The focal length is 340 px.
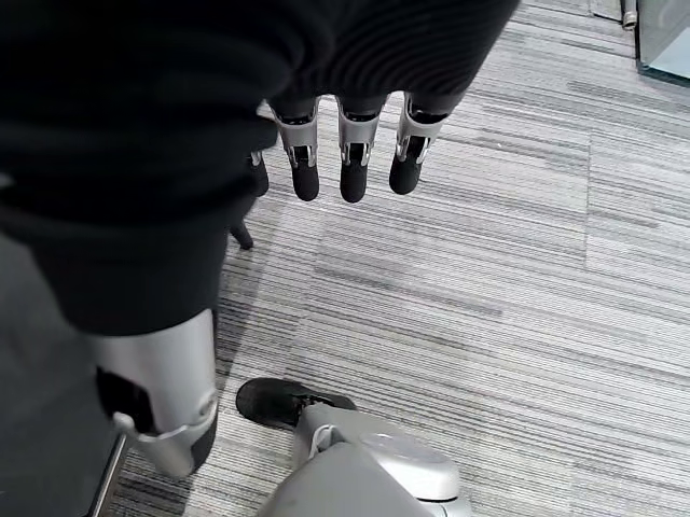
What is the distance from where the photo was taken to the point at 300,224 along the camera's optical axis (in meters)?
0.627

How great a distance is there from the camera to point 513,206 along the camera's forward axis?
25.00 inches

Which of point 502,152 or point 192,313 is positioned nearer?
point 192,313

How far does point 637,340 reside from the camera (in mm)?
569

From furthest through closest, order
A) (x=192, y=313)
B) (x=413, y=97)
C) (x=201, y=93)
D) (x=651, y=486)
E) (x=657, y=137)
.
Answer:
1. (x=657, y=137)
2. (x=651, y=486)
3. (x=413, y=97)
4. (x=192, y=313)
5. (x=201, y=93)

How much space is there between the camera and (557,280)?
59.7cm

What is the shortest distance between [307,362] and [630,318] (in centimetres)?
55.1

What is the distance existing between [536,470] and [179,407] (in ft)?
2.061

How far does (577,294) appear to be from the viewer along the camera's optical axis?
0.590 meters

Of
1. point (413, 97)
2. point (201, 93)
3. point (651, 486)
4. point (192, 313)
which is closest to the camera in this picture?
point (201, 93)

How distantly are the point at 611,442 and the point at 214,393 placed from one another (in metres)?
0.688

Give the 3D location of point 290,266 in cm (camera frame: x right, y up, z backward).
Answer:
(-6.9, 1.3, -60.6)

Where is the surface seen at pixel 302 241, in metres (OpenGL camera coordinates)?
(-0.048, 0.058, -0.618)

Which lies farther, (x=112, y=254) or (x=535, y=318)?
(x=535, y=318)

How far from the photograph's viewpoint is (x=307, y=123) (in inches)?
5.66

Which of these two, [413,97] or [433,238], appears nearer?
[413,97]

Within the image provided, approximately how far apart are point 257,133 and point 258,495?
0.589 metres

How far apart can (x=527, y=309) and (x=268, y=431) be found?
47.4cm

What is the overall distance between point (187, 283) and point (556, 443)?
655 mm

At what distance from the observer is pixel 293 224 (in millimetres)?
627

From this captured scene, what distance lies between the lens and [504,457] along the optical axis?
20.70 inches

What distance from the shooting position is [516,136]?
0.674m

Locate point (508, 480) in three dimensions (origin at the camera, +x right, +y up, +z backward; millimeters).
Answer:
(272, -315, -518)
